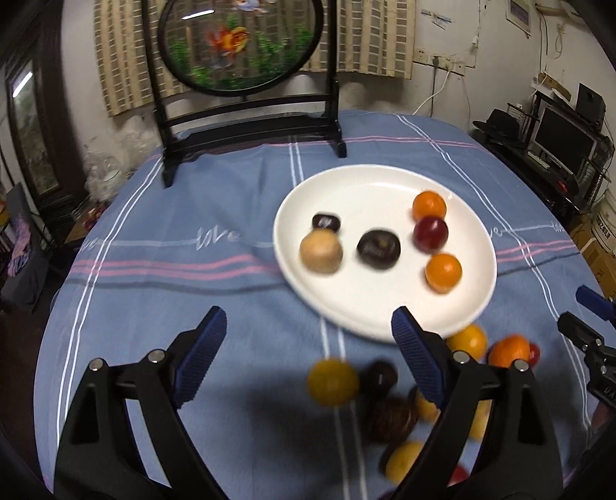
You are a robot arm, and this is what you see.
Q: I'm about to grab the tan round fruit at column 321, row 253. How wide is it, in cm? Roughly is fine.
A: 4 centimeters
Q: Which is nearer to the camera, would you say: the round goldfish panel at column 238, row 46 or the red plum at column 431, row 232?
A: the red plum
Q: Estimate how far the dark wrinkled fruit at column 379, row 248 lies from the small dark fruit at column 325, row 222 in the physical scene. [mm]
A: 63 millimeters
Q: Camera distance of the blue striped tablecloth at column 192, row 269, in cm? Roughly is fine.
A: 24 centimeters
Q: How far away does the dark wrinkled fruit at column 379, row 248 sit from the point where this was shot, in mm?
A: 227 millimeters
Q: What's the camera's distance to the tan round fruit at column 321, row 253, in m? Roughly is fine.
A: 0.22 meters
